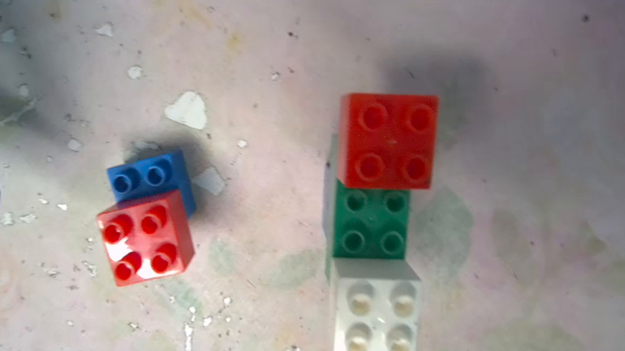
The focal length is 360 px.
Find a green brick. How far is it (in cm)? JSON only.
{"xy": [371, 213], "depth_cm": 15.0}
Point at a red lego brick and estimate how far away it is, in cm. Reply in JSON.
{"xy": [389, 125], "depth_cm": 12.7}
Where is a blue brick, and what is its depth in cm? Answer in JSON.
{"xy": [156, 174], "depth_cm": 17.1}
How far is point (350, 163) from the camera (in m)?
0.128
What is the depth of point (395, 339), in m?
0.135
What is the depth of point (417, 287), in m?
0.138
